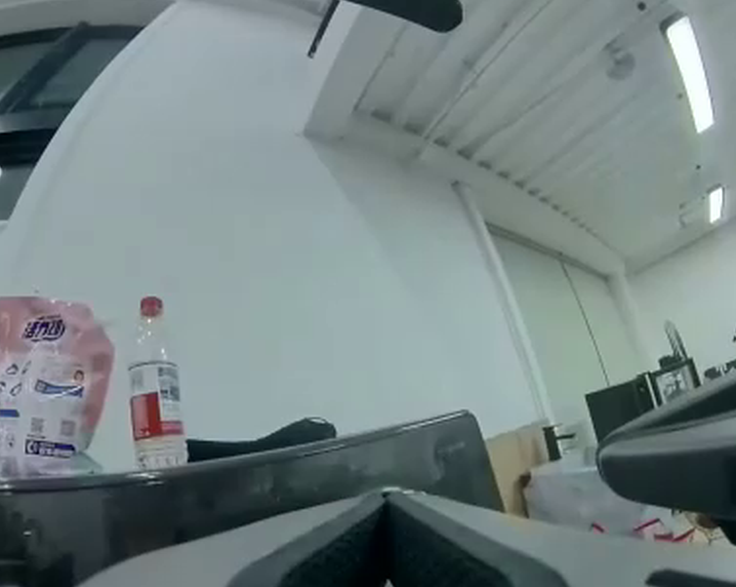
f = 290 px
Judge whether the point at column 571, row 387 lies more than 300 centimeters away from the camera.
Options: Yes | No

No

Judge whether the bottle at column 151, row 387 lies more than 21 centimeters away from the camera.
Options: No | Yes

Yes

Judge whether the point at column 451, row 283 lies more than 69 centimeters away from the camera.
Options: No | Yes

Yes

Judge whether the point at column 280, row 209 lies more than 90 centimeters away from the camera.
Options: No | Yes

Yes

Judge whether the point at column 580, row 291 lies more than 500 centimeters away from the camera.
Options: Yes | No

No

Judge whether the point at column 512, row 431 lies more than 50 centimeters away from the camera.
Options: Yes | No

Yes

